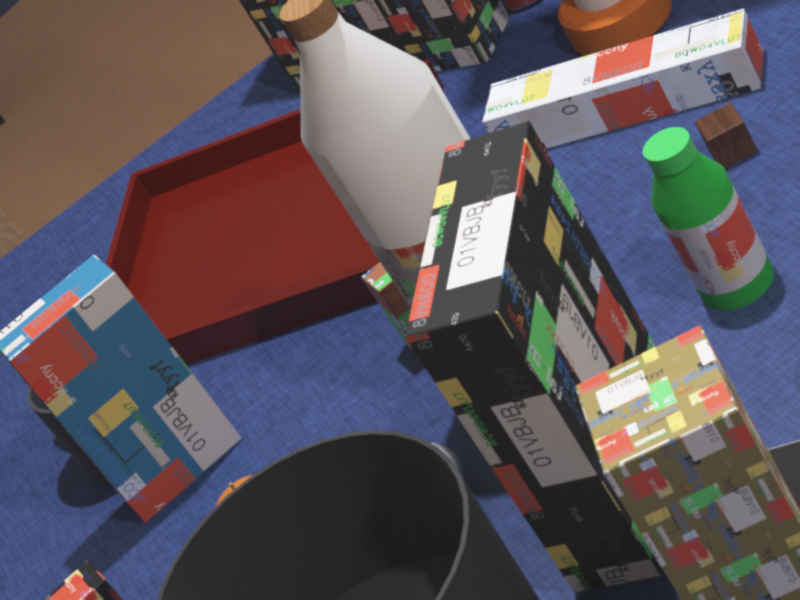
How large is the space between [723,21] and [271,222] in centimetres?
40.1

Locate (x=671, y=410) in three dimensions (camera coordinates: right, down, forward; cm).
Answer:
(12.6, 5.1, 91.2)

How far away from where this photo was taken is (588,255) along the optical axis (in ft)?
3.761

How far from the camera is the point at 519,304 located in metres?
1.029

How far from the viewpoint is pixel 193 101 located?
366.2 cm

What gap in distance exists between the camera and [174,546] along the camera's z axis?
1352 millimetres

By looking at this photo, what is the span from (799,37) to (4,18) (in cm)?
319.4

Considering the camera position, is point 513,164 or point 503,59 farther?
point 503,59

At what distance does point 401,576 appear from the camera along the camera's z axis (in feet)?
3.993

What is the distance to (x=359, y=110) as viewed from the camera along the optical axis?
3.750 ft

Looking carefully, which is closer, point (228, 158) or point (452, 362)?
point (452, 362)

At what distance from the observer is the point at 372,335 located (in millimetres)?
1419

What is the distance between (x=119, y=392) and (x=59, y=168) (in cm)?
244.6

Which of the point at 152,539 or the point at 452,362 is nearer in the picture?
the point at 452,362

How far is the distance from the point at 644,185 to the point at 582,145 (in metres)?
0.088

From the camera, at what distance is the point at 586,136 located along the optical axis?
4.822ft

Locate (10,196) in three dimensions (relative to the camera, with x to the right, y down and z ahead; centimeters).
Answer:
(-73.8, -19.6, 373.6)

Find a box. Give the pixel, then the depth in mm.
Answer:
(632, 81), 1427 mm
